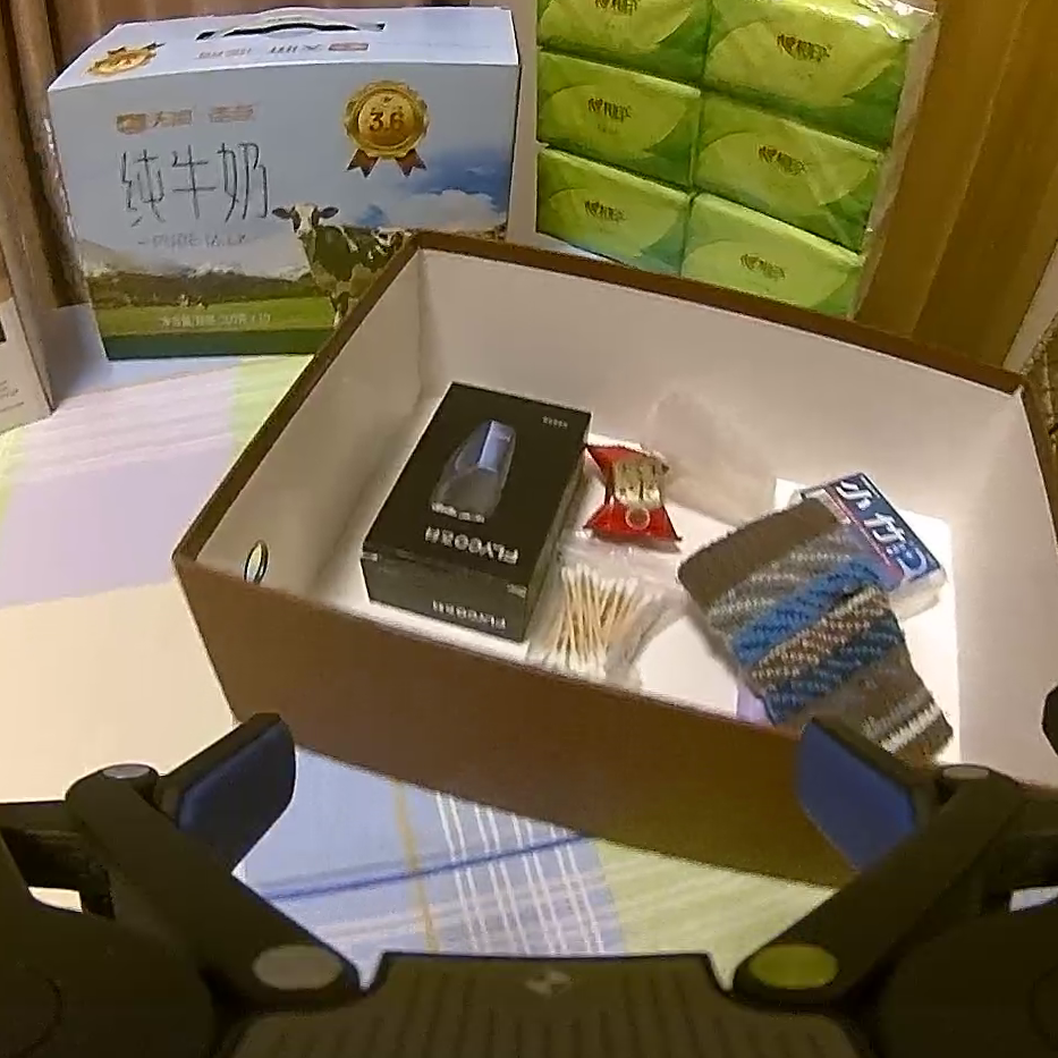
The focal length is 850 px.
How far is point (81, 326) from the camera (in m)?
0.540
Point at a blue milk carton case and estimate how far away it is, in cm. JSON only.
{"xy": [244, 164], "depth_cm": 42.9}
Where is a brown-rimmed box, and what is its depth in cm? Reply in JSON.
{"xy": [389, 692], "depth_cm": 29.0}
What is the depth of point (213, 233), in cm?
45.9
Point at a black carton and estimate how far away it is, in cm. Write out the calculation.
Position in the image: (465, 533)
Endpoints: (397, 479), (560, 532)
Size in pixels = √((560 - 397)² + (532 - 479)²) = 171 px
Actual size ≈ 8.2 cm
Distance = focal length × actual size / size in pixels = 850 × 8.2 / 171 = 40.8 cm
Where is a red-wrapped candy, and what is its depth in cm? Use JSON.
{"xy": [635, 477], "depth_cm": 44.0}
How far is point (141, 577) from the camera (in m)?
0.405
